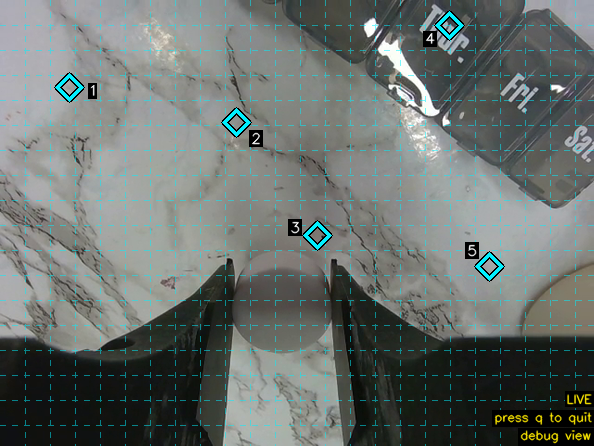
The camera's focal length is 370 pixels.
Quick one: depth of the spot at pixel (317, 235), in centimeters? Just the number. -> 15.9
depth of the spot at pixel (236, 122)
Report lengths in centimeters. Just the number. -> 13.6
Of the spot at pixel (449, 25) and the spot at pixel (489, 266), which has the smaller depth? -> spot at pixel (449, 25)
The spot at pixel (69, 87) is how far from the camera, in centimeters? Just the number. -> 13.2
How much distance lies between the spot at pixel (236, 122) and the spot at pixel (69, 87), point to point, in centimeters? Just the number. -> 6.2
